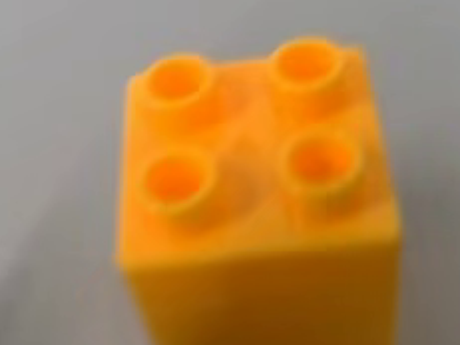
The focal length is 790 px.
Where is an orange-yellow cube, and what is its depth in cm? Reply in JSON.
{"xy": [259, 208], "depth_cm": 8.6}
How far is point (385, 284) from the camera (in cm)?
8.7
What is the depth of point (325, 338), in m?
0.096
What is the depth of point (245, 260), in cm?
8.3
